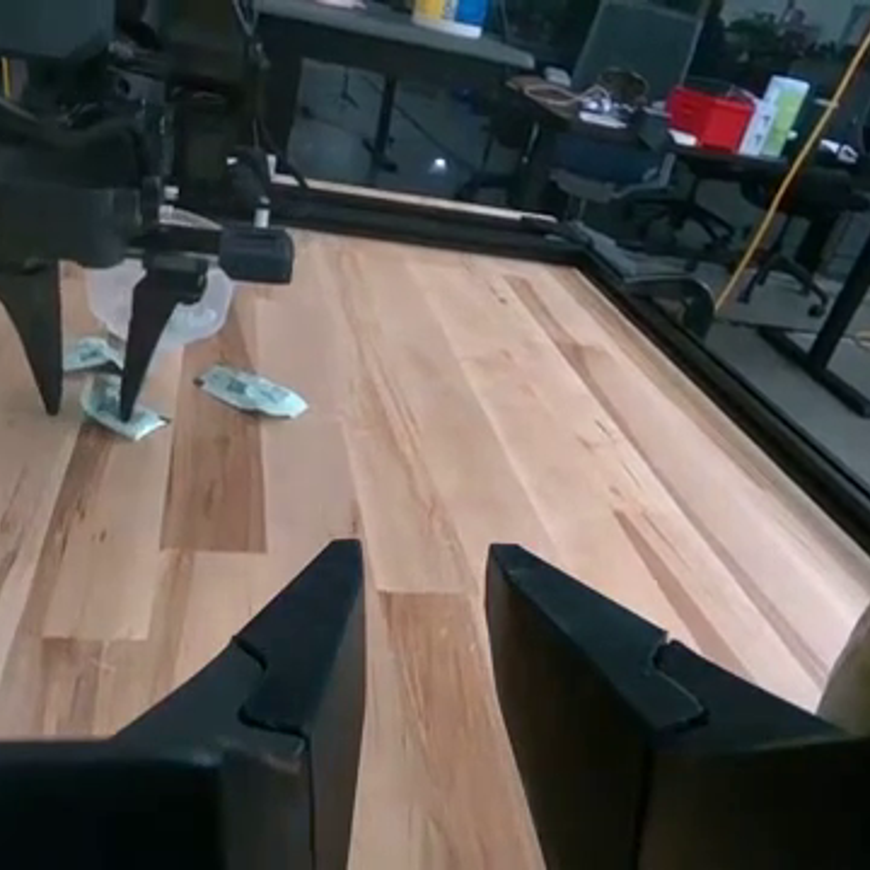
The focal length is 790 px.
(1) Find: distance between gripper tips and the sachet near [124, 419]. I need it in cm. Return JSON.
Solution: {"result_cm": 30.5}
